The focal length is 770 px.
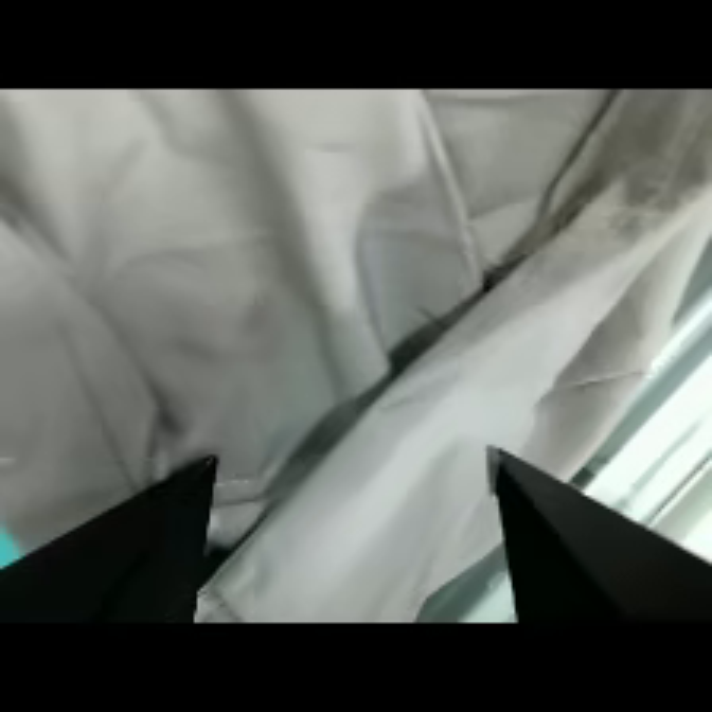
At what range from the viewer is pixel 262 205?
15.0cm

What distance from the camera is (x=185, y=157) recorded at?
14.3 cm

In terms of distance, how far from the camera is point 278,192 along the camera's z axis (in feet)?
0.490

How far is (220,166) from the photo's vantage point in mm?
145

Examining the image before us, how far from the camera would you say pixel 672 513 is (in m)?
0.273

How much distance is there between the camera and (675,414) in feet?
0.852

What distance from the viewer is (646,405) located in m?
0.253

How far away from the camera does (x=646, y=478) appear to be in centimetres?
26.5
